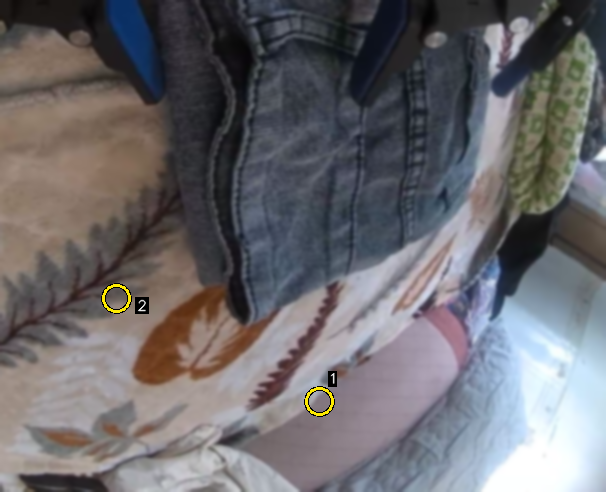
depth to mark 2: 6.0 in
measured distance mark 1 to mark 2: 17.0 in
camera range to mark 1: 19.3 in
